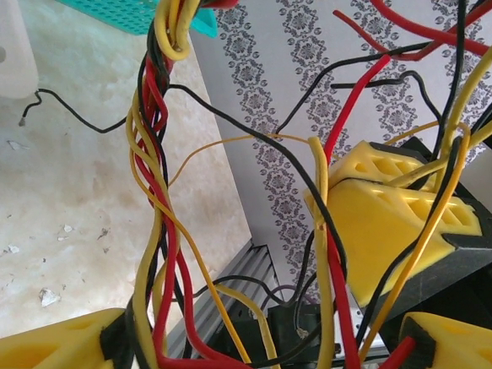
the teal basket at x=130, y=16 alignment move from the gripper axis: left 0.151 m, then up 0.100 m
axial distance tip to the teal basket: 0.346 m
